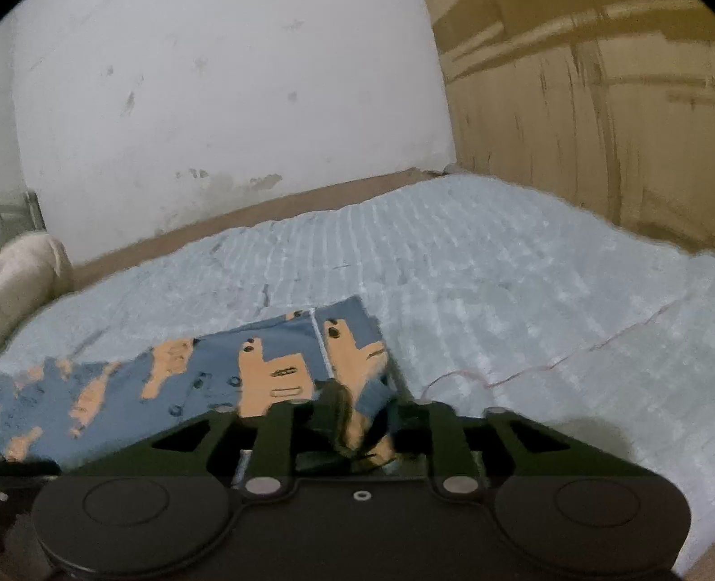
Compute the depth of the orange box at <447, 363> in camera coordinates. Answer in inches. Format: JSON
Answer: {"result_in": null}
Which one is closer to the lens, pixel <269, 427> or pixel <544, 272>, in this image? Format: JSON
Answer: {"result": "pixel <269, 427>"}
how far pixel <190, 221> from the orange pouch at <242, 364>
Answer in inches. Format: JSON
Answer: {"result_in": null}
